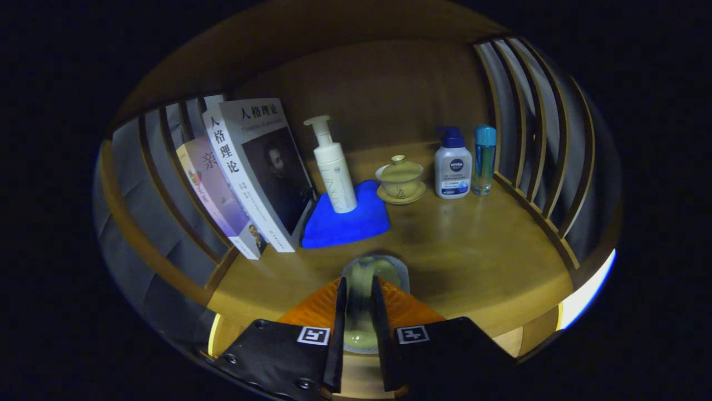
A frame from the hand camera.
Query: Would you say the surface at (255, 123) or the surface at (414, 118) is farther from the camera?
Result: the surface at (414, 118)
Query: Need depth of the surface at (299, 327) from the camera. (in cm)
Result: about 6.2 centimetres
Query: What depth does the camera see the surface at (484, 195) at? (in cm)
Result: about 27.2 centimetres
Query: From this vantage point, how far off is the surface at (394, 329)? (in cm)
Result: about 6.3 centimetres
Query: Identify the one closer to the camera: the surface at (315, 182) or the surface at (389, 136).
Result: the surface at (389, 136)
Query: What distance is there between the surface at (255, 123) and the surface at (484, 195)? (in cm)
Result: about 38.7 centimetres
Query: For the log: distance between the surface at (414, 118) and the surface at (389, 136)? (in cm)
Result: about 6.2 centimetres
